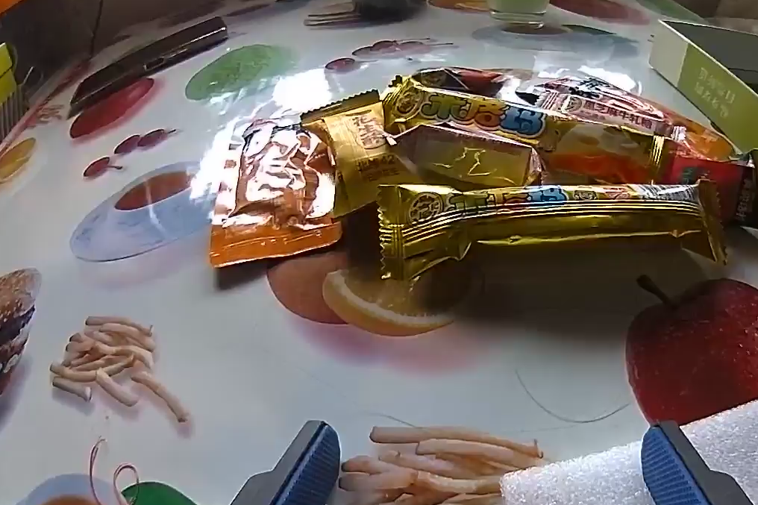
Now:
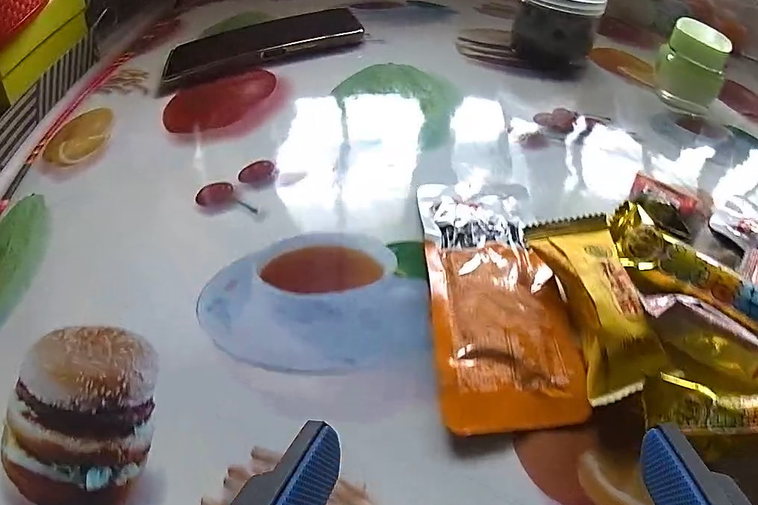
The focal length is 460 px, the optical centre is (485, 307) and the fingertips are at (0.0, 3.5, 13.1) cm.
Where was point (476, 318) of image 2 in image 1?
[251, 187]
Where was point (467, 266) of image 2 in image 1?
[256, 156]
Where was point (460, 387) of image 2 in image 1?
[226, 234]
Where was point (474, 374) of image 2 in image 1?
[238, 224]
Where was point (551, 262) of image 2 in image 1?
[316, 130]
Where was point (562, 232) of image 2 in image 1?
[336, 111]
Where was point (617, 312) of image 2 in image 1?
[357, 146]
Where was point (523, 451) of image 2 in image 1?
[274, 277]
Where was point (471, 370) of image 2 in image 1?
[237, 221]
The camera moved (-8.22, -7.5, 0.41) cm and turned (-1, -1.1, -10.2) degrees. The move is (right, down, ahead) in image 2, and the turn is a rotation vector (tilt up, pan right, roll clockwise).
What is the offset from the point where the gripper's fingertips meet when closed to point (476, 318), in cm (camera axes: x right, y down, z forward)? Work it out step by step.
In image 1: (251, 187)
Lens distortion: too large to triangulate
Depth ≈ 17.0 cm
Right of the camera = (x − centre x) × depth ÷ focal length = (476 − 485) × 17.0 ÷ 460 = -0.3 cm
Down from the camera = (y − centre y) × depth ÷ focal length = (318 − 307) × 17.0 ÷ 460 = 0.4 cm
Offset = (right, down, depth) − fingertips = (-0.3, 0.4, 17.0) − (0.0, 3.5, 13.1) = (-0.3, -3.1, 3.9) cm
Between the fingers? no
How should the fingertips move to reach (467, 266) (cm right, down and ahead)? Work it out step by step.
In image 1: (256, 156)
Lens distortion: too large to triangulate
Depth ≈ 18.3 cm
Right of the camera = (x − centre x) × depth ÷ focal length = (467 − 485) × 18.3 ÷ 460 = -0.7 cm
Down from the camera = (y − centre y) × depth ÷ focal length = (266 − 307) × 18.3 ÷ 460 = -1.6 cm
Offset = (right, down, depth) − fingertips = (-0.7, -1.6, 18.3) − (0.0, 3.5, 13.1) = (-0.7, -5.1, 5.2) cm
Between the fingers? no
